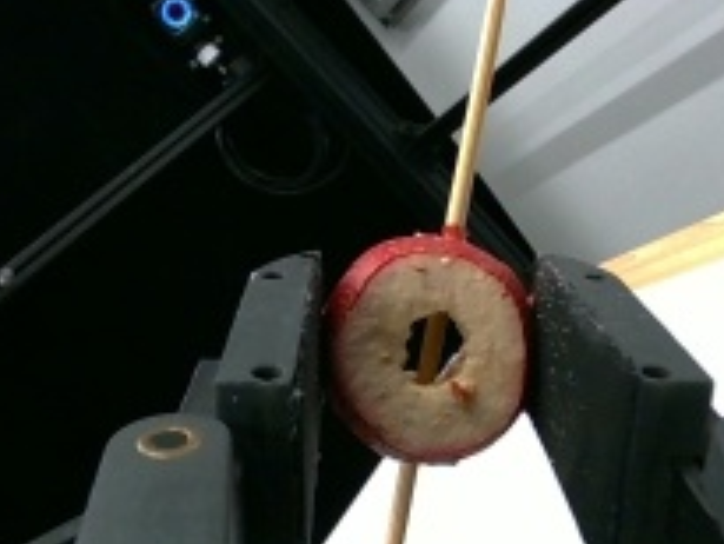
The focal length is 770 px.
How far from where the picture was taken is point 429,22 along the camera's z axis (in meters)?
1.653

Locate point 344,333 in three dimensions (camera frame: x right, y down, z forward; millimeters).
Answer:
(-2, 8, 100)

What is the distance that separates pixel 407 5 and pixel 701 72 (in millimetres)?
615

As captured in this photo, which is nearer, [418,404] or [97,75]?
[418,404]

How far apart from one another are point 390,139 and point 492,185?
16.11 inches

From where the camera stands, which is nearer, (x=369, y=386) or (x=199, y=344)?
(x=369, y=386)

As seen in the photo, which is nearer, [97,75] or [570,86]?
[97,75]

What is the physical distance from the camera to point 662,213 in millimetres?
1634

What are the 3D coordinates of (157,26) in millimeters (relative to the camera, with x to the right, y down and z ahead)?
(-399, -479, 1499)

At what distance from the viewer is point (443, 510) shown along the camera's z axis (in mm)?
446

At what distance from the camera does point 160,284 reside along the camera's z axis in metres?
1.363

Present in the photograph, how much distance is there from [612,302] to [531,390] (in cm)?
2.0

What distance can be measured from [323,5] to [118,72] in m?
0.409

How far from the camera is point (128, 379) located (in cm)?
129.9

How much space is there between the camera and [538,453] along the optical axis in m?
0.411

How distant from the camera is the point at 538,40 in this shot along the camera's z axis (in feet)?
4.073

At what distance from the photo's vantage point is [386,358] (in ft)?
0.325
